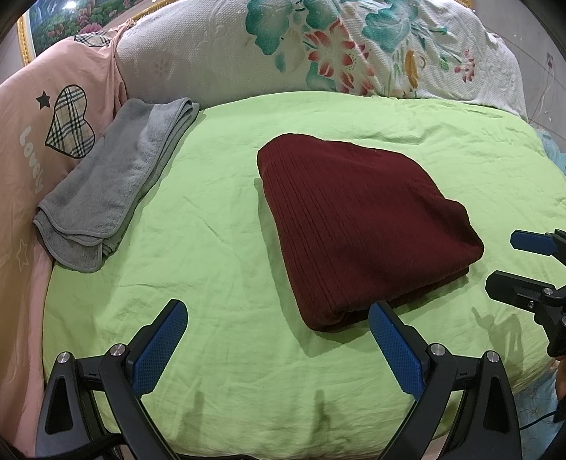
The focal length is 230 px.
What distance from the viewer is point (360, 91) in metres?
0.52

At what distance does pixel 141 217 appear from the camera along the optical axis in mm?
348

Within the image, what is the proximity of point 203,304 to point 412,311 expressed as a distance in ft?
0.75

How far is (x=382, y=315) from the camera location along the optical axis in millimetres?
96

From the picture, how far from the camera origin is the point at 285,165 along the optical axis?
0.897ft

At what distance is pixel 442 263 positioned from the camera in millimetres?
189

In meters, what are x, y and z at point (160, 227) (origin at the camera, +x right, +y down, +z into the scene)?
(-0.195, -0.005, 0.324)

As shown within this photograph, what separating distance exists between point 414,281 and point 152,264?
321mm

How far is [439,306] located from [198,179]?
1.372 ft

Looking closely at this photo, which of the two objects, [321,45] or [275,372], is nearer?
[275,372]

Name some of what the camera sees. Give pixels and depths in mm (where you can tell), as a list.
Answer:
- white floral blanket [319, 46]: 425 mm
- light green sheet [216, 225]: 310 mm
- pink quilt [29, 130]
- folded grey towel [113, 181]: 349 mm
- dark red ribbed garment [359, 225]: 202 mm

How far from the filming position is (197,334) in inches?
8.34

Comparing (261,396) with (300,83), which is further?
(300,83)

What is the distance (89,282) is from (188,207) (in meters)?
0.22

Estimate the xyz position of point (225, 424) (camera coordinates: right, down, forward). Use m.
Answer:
(-0.054, 0.185, 0.152)

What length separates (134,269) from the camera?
0.910 ft

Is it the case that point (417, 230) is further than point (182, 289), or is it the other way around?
point (182, 289)

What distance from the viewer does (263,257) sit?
26.8 cm
